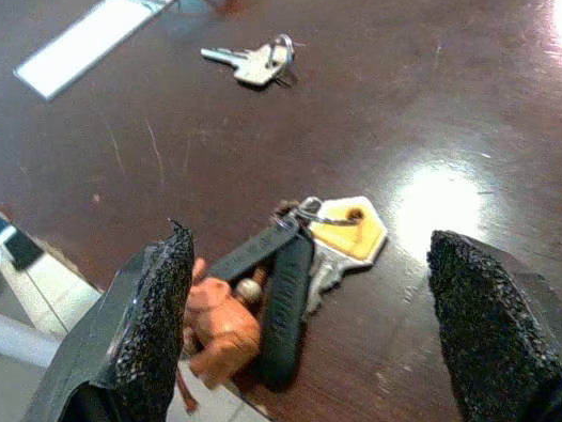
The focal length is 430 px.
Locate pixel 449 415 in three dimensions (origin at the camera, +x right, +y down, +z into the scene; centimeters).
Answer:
(4.0, 4.8, 10.4)

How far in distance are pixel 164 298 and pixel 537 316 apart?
6.7 centimetres

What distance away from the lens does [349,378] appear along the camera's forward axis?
0.12m

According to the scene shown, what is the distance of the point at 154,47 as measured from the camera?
232mm

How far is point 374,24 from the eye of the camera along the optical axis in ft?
0.61

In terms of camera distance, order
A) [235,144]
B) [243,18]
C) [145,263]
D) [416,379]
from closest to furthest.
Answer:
[145,263] < [416,379] < [235,144] < [243,18]

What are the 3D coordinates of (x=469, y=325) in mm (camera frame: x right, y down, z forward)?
(39, 24, 90)

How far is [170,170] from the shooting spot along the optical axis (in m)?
0.18

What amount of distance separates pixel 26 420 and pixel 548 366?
0.266 ft

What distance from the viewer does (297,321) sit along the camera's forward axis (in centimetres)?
12.2

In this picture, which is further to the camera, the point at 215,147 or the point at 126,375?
the point at 215,147

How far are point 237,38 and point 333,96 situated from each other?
0.07 meters

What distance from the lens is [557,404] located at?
0.222 feet

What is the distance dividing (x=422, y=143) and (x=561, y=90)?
0.156 ft

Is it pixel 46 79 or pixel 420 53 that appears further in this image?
pixel 46 79

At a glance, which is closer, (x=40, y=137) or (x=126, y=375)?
(x=126, y=375)

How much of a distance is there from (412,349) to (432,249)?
0.03 m

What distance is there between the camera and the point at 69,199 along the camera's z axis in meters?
0.19

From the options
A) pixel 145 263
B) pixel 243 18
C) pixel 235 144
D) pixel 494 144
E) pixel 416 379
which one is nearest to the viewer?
pixel 145 263

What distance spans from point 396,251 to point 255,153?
69 millimetres

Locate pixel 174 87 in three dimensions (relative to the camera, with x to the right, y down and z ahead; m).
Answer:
(-0.051, -0.060, 0.207)

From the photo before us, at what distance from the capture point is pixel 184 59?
21.7 centimetres

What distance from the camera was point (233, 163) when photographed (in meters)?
0.17
